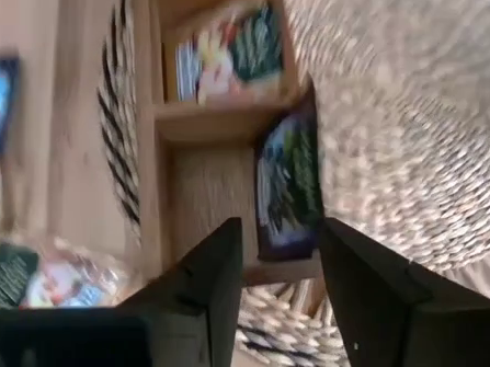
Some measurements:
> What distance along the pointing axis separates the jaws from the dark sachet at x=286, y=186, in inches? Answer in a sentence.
Projected onto the approach axis, the distance from the fingertips to the dark sachet at x=286, y=186 comes to 1.9 in.
